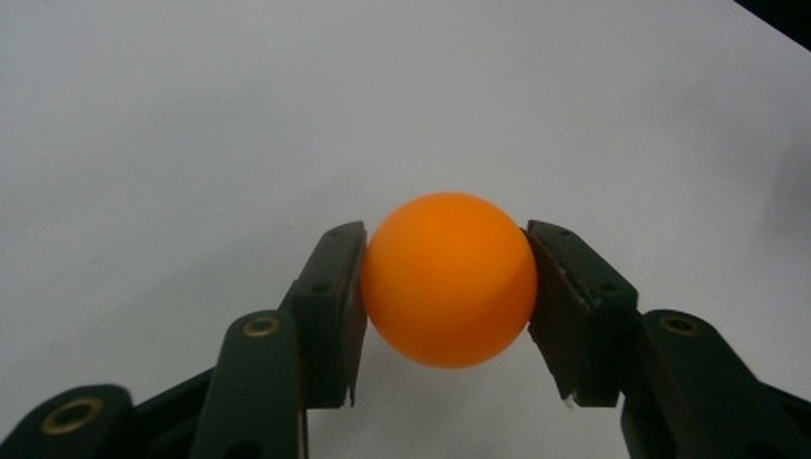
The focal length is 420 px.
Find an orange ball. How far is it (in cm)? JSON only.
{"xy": [448, 276], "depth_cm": 6.8}
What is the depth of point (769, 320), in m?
0.20
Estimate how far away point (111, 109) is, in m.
0.16
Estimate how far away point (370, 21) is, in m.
0.22
